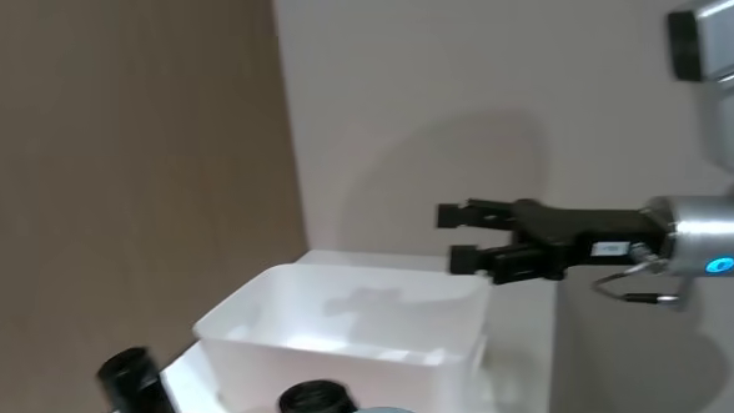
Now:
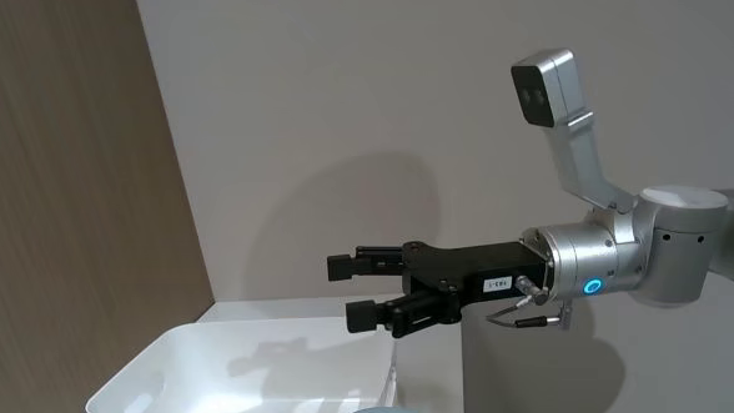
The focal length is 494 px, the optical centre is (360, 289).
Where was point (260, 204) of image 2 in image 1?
[364, 153]
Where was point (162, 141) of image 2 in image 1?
[277, 84]
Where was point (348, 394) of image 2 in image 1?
[433, 351]
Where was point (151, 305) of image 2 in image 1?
[253, 242]
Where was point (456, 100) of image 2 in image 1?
[585, 56]
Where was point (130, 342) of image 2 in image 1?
[232, 275]
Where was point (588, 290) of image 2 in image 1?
[714, 268]
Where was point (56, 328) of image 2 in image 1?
[172, 253]
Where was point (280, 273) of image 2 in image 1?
[376, 225]
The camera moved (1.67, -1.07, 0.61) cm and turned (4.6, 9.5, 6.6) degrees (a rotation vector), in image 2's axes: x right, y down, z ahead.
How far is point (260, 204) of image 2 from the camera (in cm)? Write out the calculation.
In image 1: (364, 153)
Lens distortion: small
Without the rotation = (364, 153) rotated by (-4.6, -9.5, -6.6) degrees = (269, 198)
Parallax in x = 269 - 260 = 9 px, too small to triangulate
Estimated depth ~ 89.4 cm
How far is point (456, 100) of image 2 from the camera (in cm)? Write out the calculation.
In image 1: (585, 56)
Lens distortion: small
Without the rotation = (585, 56) rotated by (-4.6, -9.5, -6.6) degrees = (464, 96)
Parallax in x = 464 - 456 = 8 px, too small to triangulate
Estimated depth ~ 78.1 cm
